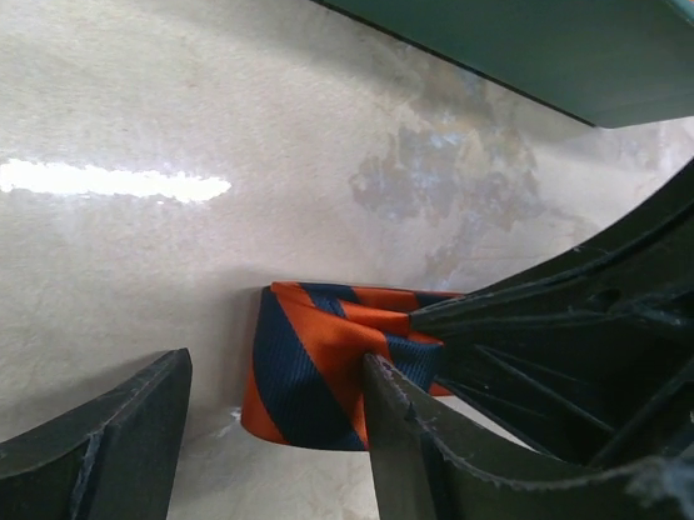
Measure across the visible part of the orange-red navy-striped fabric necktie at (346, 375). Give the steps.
True span ≈ 5.7 cm
Endpoints: (341, 449), (354, 287)
Span in the image = √((354 − 341)² + (449 − 287)²) = 163 px
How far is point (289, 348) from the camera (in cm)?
14.8
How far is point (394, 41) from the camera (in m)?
0.198
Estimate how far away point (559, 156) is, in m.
0.268
